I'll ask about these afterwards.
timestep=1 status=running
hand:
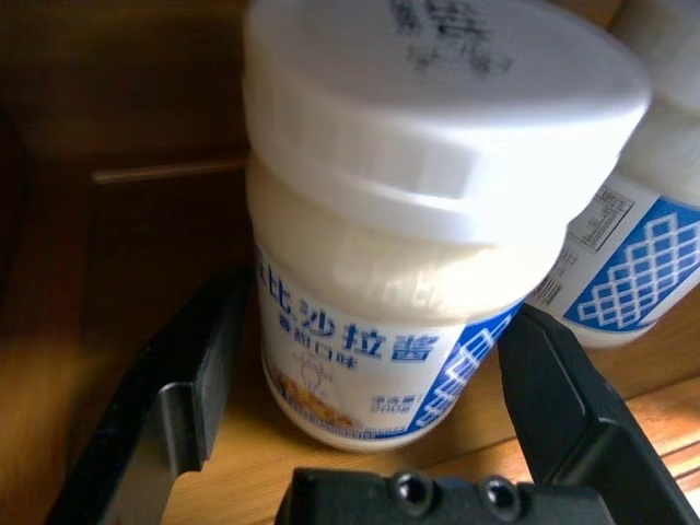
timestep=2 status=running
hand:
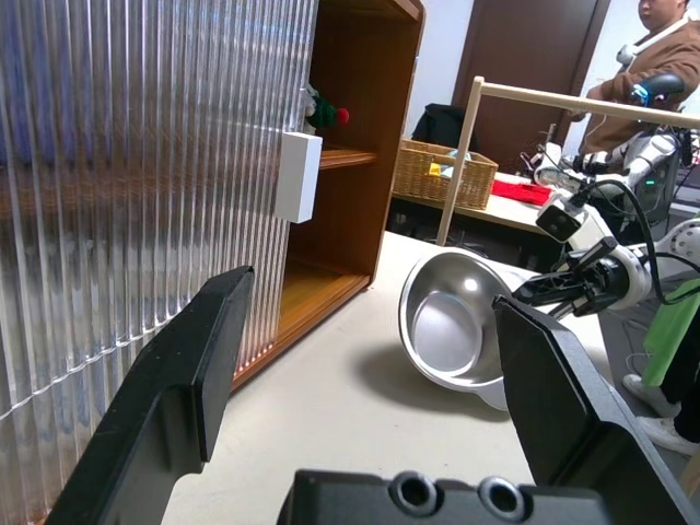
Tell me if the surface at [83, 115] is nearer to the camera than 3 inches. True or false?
False
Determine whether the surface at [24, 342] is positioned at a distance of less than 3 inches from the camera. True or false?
False
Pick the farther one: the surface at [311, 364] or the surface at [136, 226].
Probably the surface at [311, 364].
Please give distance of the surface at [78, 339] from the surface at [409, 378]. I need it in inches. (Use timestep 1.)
Estimated: 4.0 inches.
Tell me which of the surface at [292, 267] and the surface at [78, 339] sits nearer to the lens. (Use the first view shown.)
The surface at [292, 267] is closer.
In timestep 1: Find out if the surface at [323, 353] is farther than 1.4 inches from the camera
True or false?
True
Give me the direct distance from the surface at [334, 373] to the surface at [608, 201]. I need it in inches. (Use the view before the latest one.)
About 3.2 inches apart.
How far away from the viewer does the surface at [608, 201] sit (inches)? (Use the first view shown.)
4.2 inches, roughly.
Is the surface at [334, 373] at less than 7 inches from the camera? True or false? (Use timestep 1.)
True
